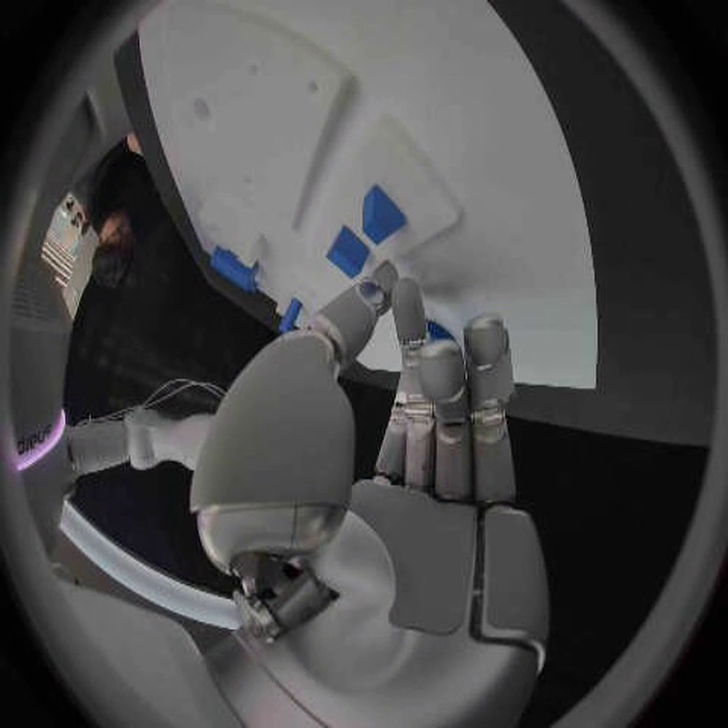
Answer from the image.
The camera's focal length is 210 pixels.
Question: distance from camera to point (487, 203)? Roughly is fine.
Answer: Point (487, 203) sits about 7 cm away.

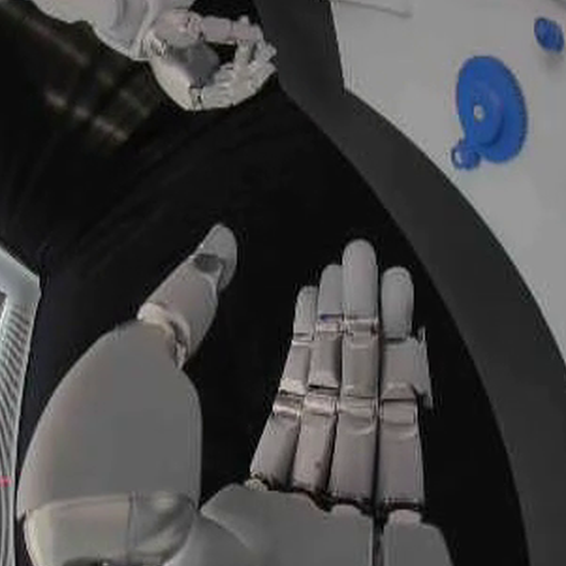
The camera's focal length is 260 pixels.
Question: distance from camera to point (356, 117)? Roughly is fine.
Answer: Point (356, 117) sits about 38 cm away.

